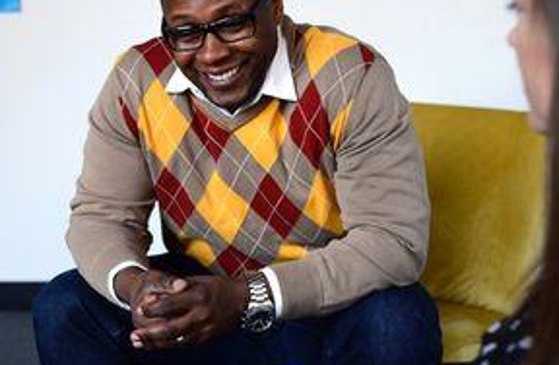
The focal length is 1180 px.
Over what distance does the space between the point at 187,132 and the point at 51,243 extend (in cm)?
189

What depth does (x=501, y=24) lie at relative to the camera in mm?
3657

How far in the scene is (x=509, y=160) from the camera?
2.25 metres

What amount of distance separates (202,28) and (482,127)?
0.67 metres

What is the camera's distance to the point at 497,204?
225 centimetres

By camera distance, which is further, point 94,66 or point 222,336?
point 94,66

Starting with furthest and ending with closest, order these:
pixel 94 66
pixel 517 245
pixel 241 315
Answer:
pixel 94 66 > pixel 517 245 > pixel 241 315

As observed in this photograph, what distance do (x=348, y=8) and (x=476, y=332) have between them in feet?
5.78

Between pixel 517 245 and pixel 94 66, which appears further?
pixel 94 66

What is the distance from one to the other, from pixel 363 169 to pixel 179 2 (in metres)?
0.41

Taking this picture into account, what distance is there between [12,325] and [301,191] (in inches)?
76.9

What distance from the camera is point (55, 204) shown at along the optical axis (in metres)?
3.80

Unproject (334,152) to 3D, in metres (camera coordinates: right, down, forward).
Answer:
(0.09, -0.05, 2.02)

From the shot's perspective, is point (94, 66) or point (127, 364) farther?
point (94, 66)

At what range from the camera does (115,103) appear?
6.80 ft

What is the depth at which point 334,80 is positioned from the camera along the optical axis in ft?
6.57

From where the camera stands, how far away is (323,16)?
3.67 metres

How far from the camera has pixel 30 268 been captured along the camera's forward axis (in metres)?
3.84

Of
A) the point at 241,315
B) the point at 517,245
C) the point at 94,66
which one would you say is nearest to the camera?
the point at 241,315

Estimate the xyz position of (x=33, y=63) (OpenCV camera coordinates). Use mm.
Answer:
(-781, -380, 3720)

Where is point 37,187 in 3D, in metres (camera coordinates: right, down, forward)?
(-0.78, 0.02, 3.79)

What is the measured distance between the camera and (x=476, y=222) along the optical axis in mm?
2277

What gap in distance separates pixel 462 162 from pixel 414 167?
35cm
